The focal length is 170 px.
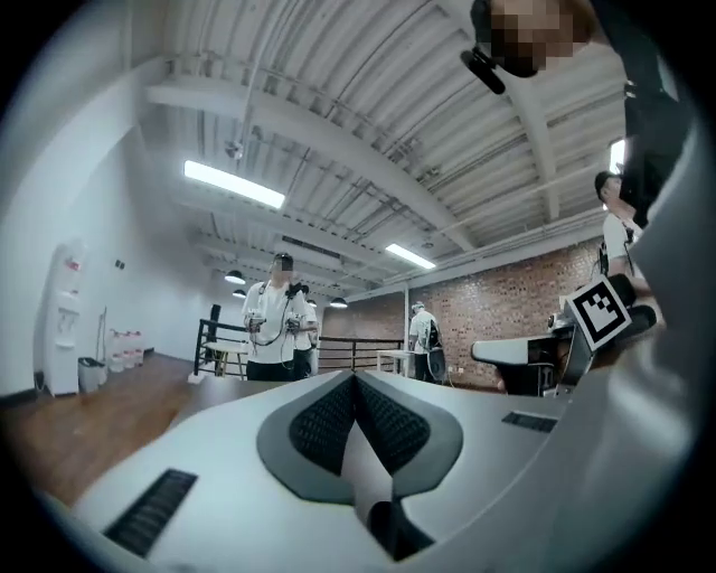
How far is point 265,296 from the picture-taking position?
1.262 m

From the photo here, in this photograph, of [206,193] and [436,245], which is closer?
[206,193]

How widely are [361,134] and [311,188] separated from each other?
1.084 metres

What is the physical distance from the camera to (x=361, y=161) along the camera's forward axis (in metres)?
1.475

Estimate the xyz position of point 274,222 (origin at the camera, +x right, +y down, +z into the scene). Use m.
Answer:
(-1.412, -1.050, 2.772)

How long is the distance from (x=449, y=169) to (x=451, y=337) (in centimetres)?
321.3

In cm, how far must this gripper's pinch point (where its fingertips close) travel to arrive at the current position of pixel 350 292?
598.6

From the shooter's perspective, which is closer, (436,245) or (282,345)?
(282,345)

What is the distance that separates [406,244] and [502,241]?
1905 mm

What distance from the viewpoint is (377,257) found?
13.136 feet

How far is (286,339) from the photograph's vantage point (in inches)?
49.95

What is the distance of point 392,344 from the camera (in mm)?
4342

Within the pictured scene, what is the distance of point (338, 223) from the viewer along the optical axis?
307.8 cm

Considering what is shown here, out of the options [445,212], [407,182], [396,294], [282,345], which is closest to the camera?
[282,345]

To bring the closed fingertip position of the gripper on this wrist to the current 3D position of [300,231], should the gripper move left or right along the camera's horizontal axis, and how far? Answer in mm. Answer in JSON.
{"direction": "left", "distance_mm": 1007}

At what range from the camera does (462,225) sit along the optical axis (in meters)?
2.695

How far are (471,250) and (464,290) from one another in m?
0.937

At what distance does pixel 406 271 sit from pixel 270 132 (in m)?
4.087

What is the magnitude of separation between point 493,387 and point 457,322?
1.509 m

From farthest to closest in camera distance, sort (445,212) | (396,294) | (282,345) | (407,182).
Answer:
(396,294)
(445,212)
(407,182)
(282,345)

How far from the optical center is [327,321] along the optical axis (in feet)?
22.734

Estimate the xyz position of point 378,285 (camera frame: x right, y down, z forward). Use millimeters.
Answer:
(841, 175, 5596)

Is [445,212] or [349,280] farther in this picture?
[349,280]

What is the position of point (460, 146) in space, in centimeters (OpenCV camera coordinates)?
(120.1, -151.7, 140.3)

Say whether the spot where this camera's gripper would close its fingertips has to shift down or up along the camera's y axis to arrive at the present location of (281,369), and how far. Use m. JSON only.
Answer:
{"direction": "down", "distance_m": 0.673}

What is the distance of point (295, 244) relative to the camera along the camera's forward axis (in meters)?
3.308

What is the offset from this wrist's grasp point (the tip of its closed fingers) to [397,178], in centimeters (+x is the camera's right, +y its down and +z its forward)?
(50.3, -123.9, 163.5)
